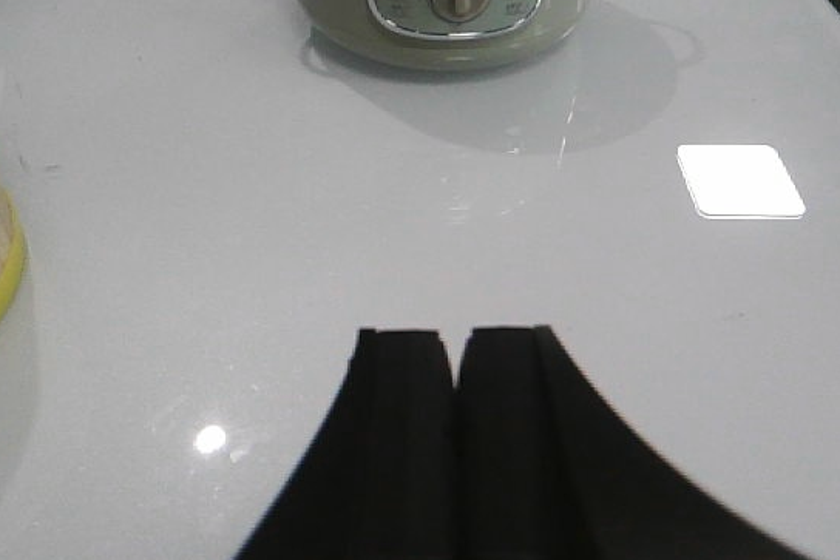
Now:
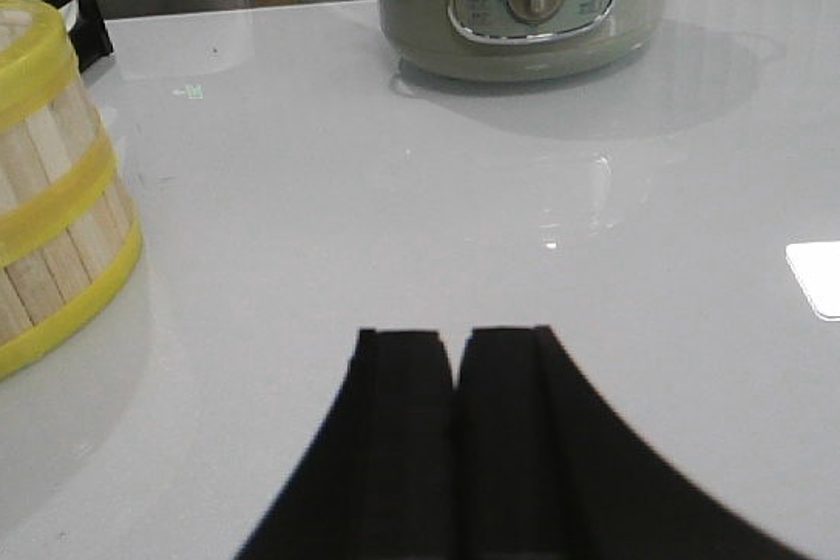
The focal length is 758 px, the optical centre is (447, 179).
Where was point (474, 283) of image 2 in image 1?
hidden
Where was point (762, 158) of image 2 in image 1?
[667, 190]
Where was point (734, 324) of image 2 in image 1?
[624, 396]
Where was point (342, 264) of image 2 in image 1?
[244, 298]
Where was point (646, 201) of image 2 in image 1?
[554, 237]
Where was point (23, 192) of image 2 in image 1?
out of view
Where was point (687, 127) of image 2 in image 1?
[601, 143]
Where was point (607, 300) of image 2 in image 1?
hidden
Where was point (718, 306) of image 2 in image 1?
[612, 373]
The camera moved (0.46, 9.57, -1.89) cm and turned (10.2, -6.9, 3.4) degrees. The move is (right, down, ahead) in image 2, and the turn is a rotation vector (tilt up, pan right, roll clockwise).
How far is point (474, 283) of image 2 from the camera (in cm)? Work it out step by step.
Same point in image 1: hidden, so can't triangulate
Depth by eye ≈ 39.9 cm
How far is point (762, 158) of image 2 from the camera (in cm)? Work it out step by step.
Same point in image 1: (667, 190)
Lens distortion: small
Corrected for the turn = (667, 190) rotated by (-10.2, 6.9, -3.4) degrees = (780, 314)
Shift in y = 314 - 158 = 156 px
Pixels from centre = 314 - 179 = 135 px
Depth = (focal length × move down - pixels from centre × move ahead) / shift = (758 × 9.57 - 135 × (-1.89)) / 156 = (7254.06 - (-255.15)) / 156 = 7509.21 / 156 = 48.1 cm
